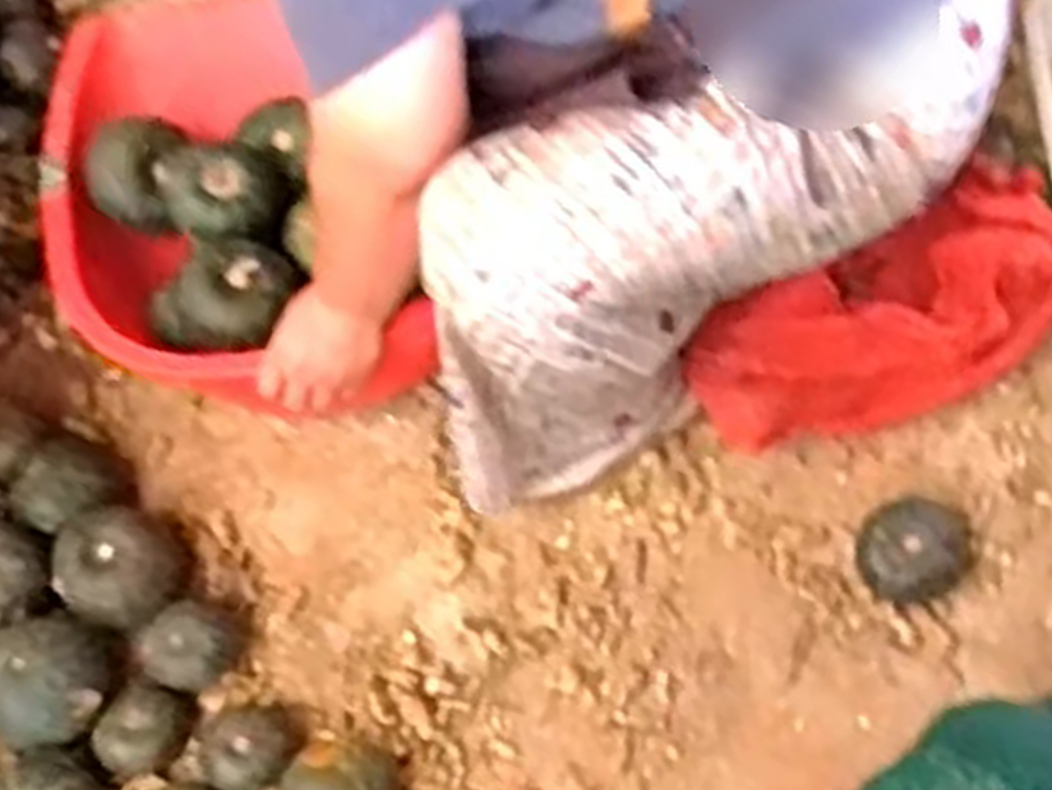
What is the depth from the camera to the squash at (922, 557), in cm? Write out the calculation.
Edge pixels: (853, 550), (976, 550)
Physical size across the line of sight ≈ 10.9 cm
Size in pixels = 976 - 853 = 123 px
Focal length ≈ 1430 px
Depth = focal length × physical size / size in pixels = 1430 × 10.9 / 123 = 126.7 cm
